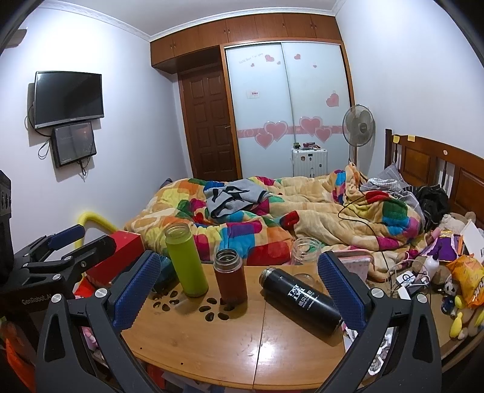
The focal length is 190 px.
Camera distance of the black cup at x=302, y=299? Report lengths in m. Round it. Around 0.30 m.
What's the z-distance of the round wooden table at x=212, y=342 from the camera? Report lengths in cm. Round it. Around 28 cm.
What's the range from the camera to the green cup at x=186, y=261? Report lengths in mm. Around 367 mm.
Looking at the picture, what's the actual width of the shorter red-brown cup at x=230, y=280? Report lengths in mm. Around 58 mm.
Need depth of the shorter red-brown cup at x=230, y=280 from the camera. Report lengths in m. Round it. Around 0.34 m.
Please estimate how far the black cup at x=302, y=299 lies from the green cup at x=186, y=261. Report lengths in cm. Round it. Around 25 cm.
